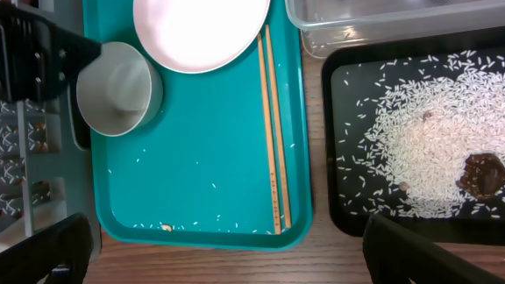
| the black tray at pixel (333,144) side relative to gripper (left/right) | right |
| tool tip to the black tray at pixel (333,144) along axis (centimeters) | 21 |
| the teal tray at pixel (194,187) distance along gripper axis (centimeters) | 23 |
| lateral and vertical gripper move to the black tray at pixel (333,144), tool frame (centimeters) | right by 12 and down by 8 |
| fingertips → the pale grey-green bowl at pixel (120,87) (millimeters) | 362 |
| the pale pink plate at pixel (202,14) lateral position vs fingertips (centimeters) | left by 3 |
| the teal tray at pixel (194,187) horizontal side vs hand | left |
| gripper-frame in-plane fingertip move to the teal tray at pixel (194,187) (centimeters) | left by 4 and down by 16 |
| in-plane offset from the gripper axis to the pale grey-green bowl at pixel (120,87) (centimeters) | left by 16 and down by 5 |
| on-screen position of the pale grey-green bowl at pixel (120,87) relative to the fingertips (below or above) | above |
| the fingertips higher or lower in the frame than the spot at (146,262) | higher |
